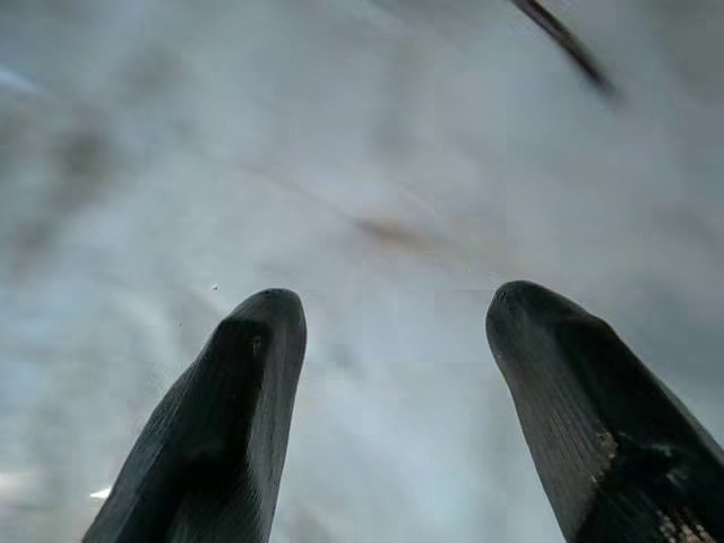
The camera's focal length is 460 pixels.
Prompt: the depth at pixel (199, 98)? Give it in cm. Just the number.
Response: 93.6

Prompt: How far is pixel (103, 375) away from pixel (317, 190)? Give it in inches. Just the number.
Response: 21.4

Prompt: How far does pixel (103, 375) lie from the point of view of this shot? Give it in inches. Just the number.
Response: 34.6

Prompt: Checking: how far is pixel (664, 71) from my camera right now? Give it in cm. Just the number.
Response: 82.4

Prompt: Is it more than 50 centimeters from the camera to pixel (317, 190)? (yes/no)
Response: Yes

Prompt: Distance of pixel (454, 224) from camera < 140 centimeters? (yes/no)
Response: Yes

